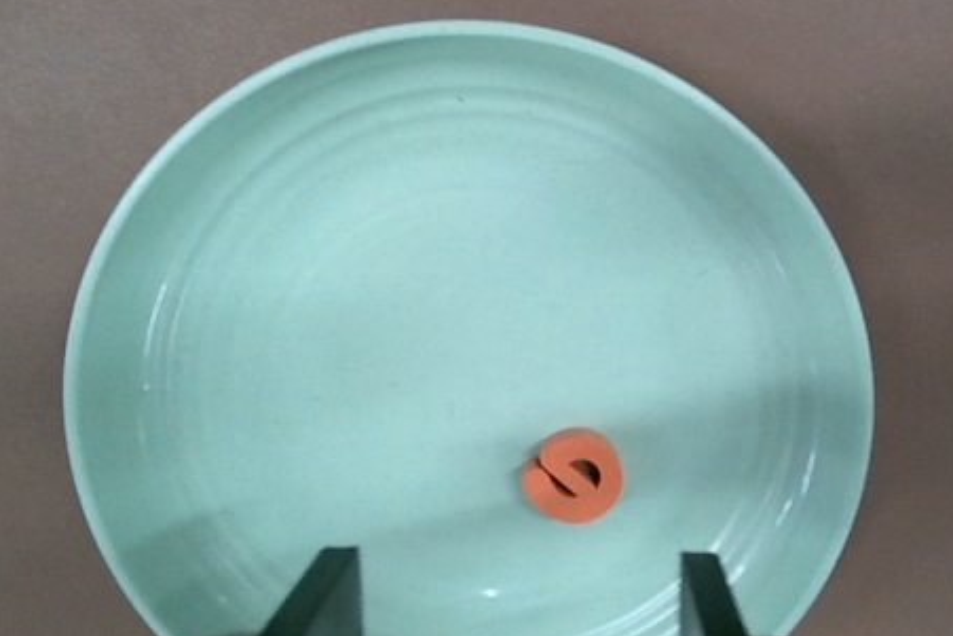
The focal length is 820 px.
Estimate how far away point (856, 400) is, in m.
0.206
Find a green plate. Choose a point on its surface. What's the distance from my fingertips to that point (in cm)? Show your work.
Where the fingertips would meet: pixel (524, 590), depth ≈ 16.4 cm
Green plate: pixel (425, 248), depth ≈ 21.2 cm
Ahead = object depth − fingertip depth = 21.2 − 16.4 = 4.8 cm
Right of the fingertips ≈ -2.9 cm
Down from the fingertips ≈ -7.1 cm
Total distance = √(ahead² + right² + down²) = √(4.8² + (-2.9)² + (-7.1)²) = 9.0 cm
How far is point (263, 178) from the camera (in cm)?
20.1
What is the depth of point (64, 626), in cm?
23.7
